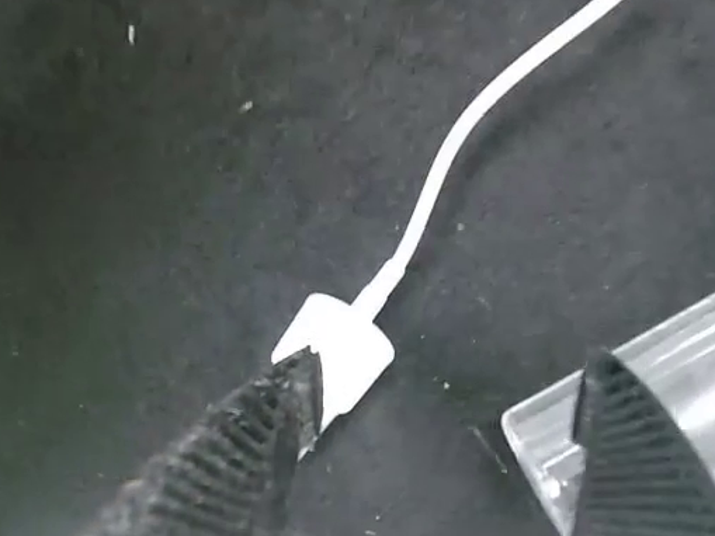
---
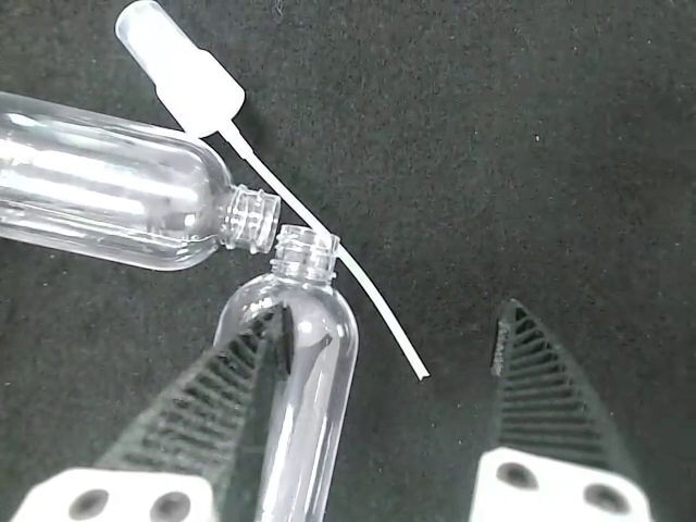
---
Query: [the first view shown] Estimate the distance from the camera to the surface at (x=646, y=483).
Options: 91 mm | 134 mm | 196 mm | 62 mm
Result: 91 mm
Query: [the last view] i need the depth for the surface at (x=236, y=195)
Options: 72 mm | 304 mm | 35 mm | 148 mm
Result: 148 mm
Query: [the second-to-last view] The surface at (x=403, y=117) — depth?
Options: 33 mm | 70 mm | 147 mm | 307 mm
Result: 147 mm
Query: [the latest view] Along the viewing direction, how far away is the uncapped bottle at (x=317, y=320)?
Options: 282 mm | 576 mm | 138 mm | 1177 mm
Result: 138 mm
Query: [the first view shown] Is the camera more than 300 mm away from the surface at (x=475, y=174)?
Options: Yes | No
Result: No
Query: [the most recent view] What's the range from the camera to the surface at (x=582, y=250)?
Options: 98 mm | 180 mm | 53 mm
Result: 180 mm
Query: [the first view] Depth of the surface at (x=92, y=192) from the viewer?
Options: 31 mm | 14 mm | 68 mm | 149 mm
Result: 149 mm
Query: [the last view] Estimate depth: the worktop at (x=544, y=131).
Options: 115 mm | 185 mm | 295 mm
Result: 185 mm
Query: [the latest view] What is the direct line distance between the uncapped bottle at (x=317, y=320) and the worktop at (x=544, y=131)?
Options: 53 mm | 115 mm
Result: 115 mm
